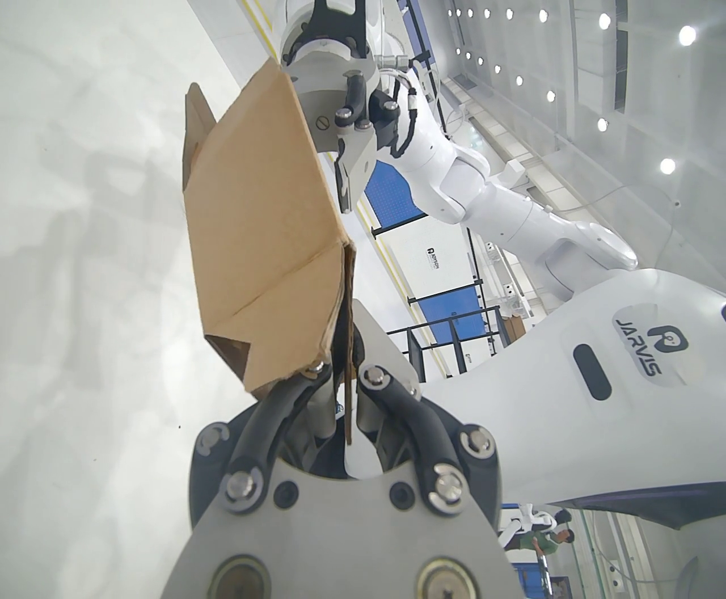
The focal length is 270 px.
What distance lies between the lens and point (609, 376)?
27.9 cm

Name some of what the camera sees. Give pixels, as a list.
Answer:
- broad panel (255, 227)

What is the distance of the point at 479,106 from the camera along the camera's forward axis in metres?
5.31

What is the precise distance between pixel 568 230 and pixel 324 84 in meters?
0.47

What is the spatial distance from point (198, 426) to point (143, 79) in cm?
41.8

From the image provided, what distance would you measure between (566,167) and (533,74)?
5.479 feet

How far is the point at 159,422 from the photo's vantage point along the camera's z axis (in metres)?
0.24

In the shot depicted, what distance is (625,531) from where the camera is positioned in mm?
3307

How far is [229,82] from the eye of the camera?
477mm

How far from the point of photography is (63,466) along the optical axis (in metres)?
0.17

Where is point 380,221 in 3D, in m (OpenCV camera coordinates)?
(0.415, -1.029, 3.364)

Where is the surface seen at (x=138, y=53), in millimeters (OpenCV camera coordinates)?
(-261, -315, 306)

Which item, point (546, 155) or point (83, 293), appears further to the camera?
point (546, 155)

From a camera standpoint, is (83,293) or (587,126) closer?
(83,293)

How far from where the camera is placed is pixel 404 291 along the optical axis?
390.7 cm

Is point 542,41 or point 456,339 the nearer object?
point 456,339

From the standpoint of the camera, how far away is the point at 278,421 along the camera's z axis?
2.89 inches

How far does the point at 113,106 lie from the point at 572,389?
0.61 meters
